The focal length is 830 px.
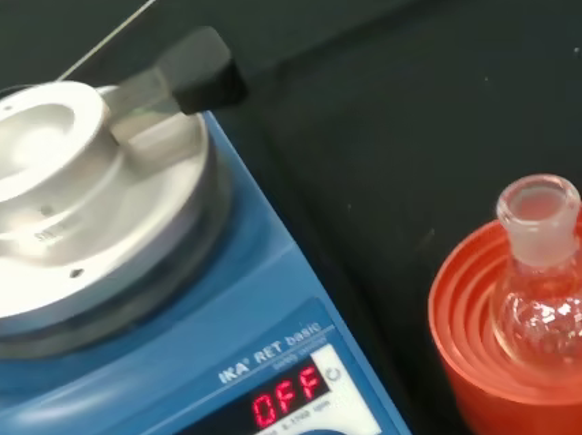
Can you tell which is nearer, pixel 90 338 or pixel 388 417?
pixel 388 417

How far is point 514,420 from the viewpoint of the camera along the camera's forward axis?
28.2 cm

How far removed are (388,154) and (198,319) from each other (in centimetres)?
17.6

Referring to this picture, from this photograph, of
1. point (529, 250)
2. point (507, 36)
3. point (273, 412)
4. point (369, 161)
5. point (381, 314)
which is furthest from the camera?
point (507, 36)

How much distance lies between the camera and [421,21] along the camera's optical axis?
0.545m

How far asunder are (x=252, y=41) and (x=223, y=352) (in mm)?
325

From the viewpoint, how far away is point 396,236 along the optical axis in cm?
41.3

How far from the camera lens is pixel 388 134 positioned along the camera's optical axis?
0.473m

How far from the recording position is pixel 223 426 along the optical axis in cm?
30.5

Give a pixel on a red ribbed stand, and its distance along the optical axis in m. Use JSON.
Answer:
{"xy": [566, 385], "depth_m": 0.276}

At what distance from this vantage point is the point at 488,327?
0.306m

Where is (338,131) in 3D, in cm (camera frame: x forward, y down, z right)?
(49.0, -5.0, 2.8)

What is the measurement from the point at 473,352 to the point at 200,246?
12.2 cm

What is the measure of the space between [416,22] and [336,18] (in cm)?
6.2

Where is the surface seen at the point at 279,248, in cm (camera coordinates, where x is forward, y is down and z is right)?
(34.4, 1.3, -0.5)

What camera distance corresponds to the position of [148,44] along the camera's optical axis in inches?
25.13

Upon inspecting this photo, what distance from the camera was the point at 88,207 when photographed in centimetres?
34.3

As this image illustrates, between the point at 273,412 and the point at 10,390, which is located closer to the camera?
the point at 273,412
